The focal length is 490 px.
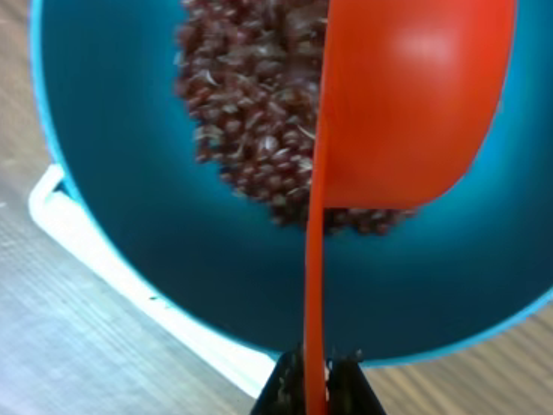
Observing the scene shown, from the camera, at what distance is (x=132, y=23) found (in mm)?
161

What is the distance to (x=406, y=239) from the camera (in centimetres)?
18.3

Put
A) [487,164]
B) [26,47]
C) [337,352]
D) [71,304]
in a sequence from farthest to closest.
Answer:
[71,304] → [26,47] → [487,164] → [337,352]

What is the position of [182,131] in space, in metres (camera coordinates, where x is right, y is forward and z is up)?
(-0.034, 0.185, 0.028)

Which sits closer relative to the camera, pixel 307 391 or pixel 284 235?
pixel 307 391

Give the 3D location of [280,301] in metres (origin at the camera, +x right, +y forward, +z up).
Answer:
(0.002, 0.161, -0.031)

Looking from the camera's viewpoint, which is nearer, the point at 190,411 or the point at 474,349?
the point at 474,349

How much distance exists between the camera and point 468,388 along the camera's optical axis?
0.805 ft

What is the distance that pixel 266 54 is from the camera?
17.5 centimetres

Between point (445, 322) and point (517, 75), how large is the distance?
91 millimetres

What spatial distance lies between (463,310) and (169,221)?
9.8 cm

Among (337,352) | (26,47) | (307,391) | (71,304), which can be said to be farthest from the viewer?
(71,304)

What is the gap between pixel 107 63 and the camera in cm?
15.5

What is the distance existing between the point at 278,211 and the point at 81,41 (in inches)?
3.45

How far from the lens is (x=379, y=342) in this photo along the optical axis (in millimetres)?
144

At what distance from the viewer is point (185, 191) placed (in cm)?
18.0

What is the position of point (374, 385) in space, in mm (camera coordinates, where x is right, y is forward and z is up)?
(52, 252, -93)

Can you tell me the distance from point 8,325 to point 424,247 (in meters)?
0.220

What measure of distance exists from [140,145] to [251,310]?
0.066 m

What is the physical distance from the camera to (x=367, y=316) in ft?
0.515

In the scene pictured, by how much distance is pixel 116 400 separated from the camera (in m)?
0.272

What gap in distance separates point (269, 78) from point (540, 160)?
0.322 feet
